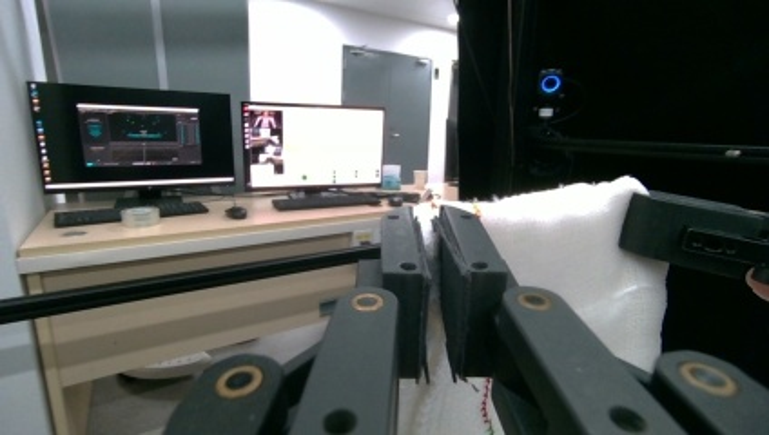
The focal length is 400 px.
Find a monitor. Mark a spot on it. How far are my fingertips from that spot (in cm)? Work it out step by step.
Where the fingertips would meet: at (418, 243), depth: about 11.4 cm
Monitor: at (312, 144), depth: about 165.7 cm
Ahead = object depth - fingertip depth = 165.7 - 11.4 = 154.3 cm
Right of the fingertips: about -31.4 cm
Down from the fingertips: about -31.8 cm
Total distance = sqrt(ahead^2 + right^2 + down^2) = sqrt(154.3^2 + (-31.4)^2 + (-31.8)^2) = 160.6 cm
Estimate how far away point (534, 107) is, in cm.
133.2
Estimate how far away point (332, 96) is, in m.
4.37
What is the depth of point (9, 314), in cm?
73.8
